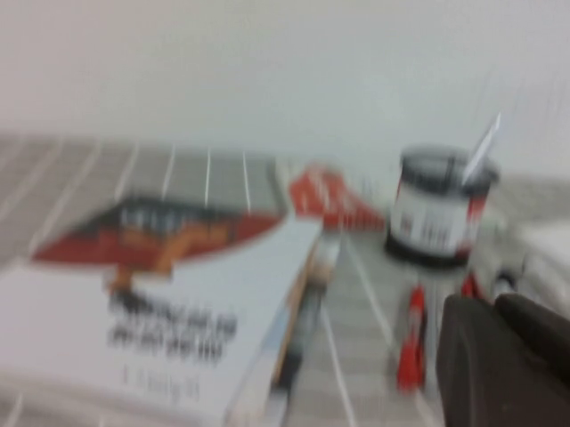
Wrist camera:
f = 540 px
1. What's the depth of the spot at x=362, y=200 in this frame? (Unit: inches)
24.5 in
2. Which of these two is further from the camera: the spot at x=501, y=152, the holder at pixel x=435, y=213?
the spot at x=501, y=152
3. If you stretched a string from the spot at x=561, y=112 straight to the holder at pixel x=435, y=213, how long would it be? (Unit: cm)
41.0 cm
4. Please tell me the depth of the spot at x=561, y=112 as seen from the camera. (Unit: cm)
77.1 cm
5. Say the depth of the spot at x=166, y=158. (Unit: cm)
73.3 cm
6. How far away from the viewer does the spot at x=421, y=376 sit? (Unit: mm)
361 mm
